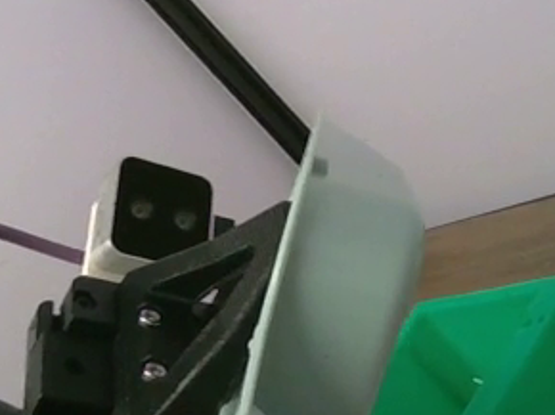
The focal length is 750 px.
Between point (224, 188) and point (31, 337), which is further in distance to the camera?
point (224, 188)

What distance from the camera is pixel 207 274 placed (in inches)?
8.95

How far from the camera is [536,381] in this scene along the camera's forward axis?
0.363 metres

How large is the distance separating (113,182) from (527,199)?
0.557 meters

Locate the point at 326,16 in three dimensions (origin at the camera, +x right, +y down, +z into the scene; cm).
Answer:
(4.6, -18.4, 75.2)

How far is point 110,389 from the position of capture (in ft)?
0.761

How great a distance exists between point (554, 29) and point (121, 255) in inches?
17.72

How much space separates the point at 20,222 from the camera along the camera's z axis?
0.755 m

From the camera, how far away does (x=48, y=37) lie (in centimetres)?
81.1

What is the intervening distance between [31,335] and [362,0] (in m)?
0.539

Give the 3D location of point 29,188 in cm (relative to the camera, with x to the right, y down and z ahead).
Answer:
(-25.9, -2.0, 76.7)

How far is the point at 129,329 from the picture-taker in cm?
23.6

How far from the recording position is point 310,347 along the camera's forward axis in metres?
0.124

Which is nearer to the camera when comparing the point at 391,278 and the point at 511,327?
the point at 391,278

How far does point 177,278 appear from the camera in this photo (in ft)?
0.767

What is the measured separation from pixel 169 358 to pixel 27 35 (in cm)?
66.4

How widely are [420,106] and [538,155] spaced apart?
0.401 ft

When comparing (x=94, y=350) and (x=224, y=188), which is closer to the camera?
(x=94, y=350)

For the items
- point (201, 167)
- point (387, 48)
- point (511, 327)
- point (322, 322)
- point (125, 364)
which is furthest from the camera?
point (201, 167)

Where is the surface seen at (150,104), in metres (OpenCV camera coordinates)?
(-0.144, -0.115, 0.847)

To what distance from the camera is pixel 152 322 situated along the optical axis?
0.766 feet

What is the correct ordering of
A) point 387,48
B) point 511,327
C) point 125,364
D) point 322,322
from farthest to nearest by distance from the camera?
point 387,48 > point 511,327 > point 125,364 > point 322,322

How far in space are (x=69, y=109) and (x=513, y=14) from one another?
45.3cm
